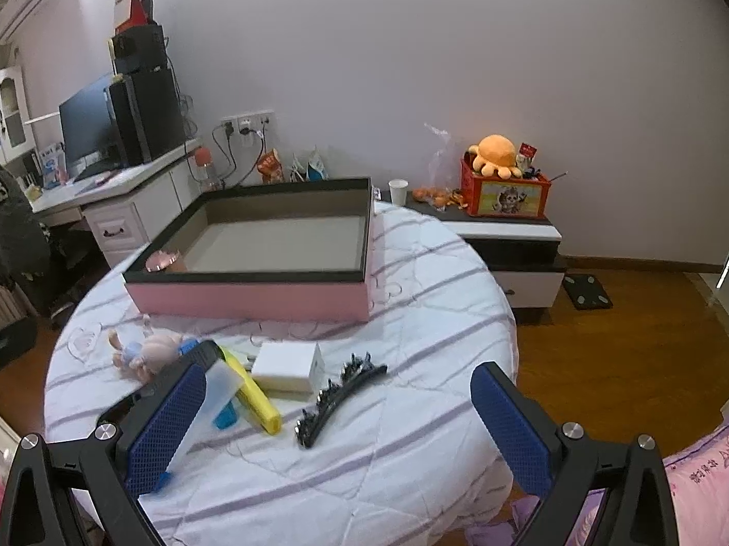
When sorting by increasing size, is it an error if the white square charger block @ 283,366 comes later than the plush toy @ 495,153?
=> yes
If the arm swaps the places of the white square charger block @ 283,366 and the cup @ 397,185, which way does the cup @ 397,185 travel in the image, right or left?
=> left
If the cup @ 397,185 and the white square charger block @ 283,366 were packed in a box in reverse order from how the photo shows them, which side would the white square charger block @ 283,366 be on, left or right?
=> right
Measuring distance in pixels from the image's bottom edge, which of the white square charger block @ 283,366 or the cup @ 397,185 is farther?
=> the cup
If a depth cutoff kept only the closer of the plush toy @ 495,153 and the white square charger block @ 283,366, would the plush toy @ 495,153 be cut out?
=> yes
To move the plush toy @ 495,153 off the picture by the shortest route, should it be slid right or left?
=> right
